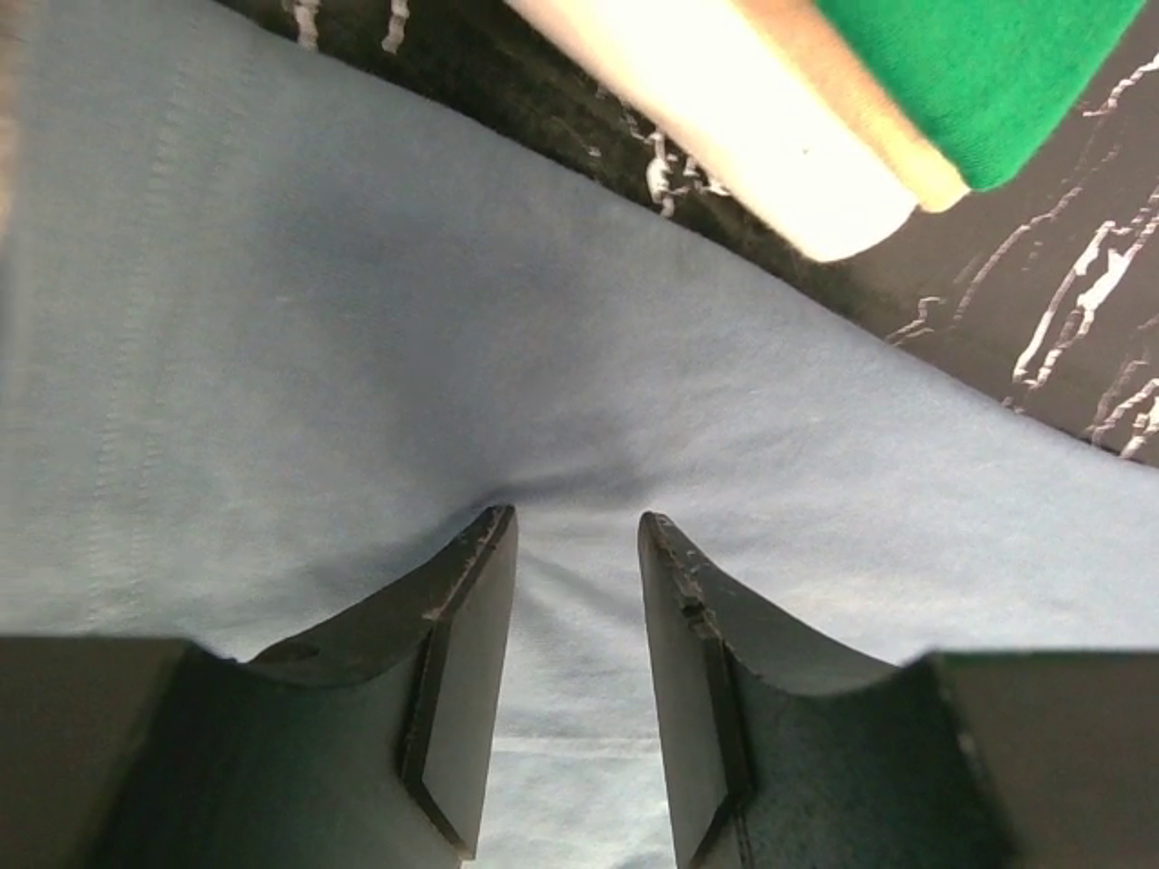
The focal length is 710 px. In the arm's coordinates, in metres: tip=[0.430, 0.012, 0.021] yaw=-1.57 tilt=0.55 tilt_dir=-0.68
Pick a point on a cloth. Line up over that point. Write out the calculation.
Cloth: pixel (319, 321)
Going straight down, the gripper lands at: (560, 513)
Gap right in the picture ≈ -0.044 m
Gap up in the picture ≈ 0.047 m
Picture right, in the arm's axes = (cos(yaw), sin(yaw)) = (cos(-1.57), sin(-1.57)) = (0.001, -1.000)
Picture up, in the arm's axes = (-sin(yaw), cos(yaw)) = (1.000, 0.001)
Move = gap right · picture right + gap up · picture up = -0.044 · (0.001, -1.000) + 0.047 · (1.000, 0.001) = (0.047, 0.044) m
Target = tip + move = (0.430, 0.012) + (0.047, 0.044) = (0.477, 0.056) m
Length of the move = √(0.047² + 0.044²) = 0.064 m
Lined up already (within 0.02 m)? 0.064 ≥ 0.02, so no
